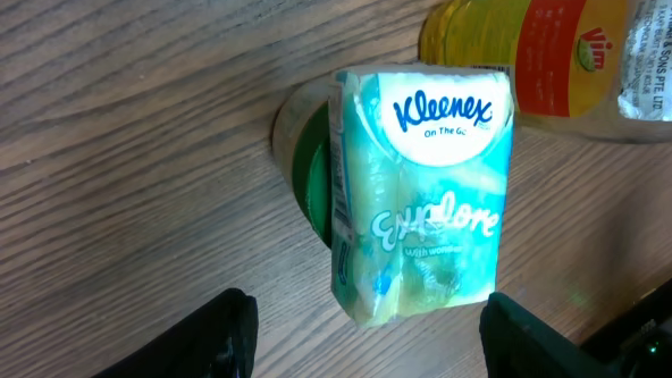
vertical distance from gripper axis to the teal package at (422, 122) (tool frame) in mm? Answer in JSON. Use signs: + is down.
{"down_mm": -43}
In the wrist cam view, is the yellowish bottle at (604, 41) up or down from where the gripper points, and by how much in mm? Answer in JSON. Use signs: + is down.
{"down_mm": -61}
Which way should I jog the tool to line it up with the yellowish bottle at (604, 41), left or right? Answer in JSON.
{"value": "right"}
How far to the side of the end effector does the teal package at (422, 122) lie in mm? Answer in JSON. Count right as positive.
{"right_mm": 16}
